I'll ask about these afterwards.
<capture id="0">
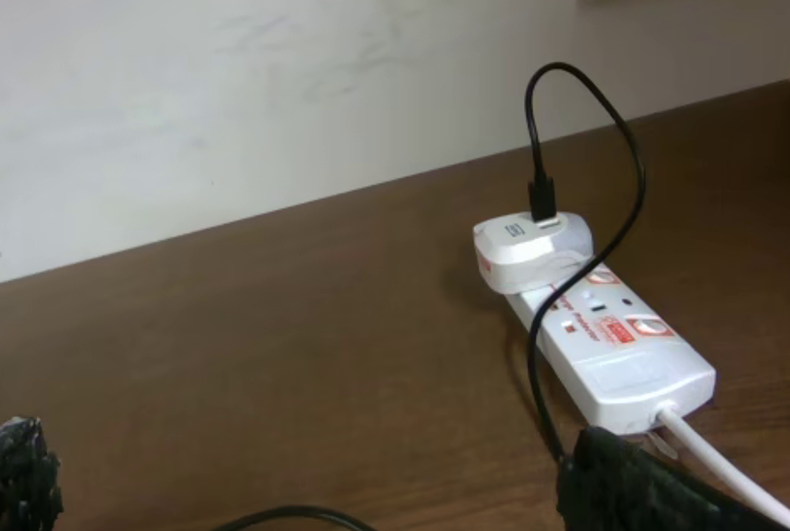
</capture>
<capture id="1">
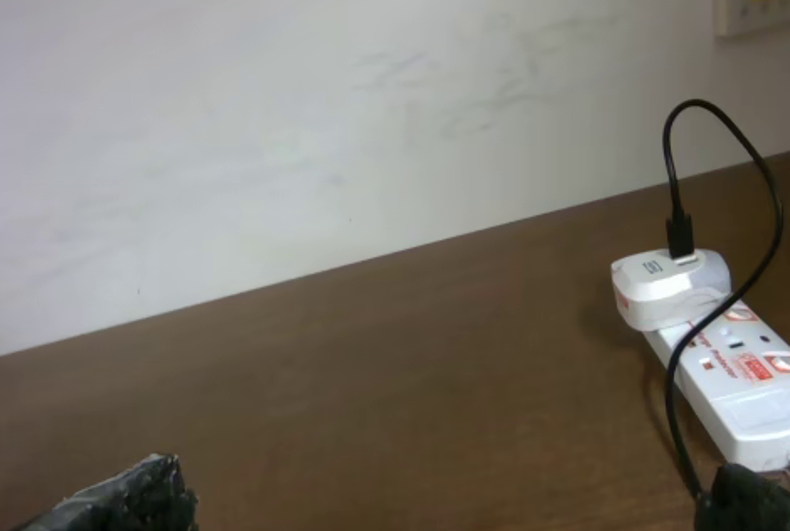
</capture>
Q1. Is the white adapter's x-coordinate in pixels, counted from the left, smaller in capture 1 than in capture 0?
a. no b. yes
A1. a. no

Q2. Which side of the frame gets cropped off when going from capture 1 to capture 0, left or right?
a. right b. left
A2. b. left

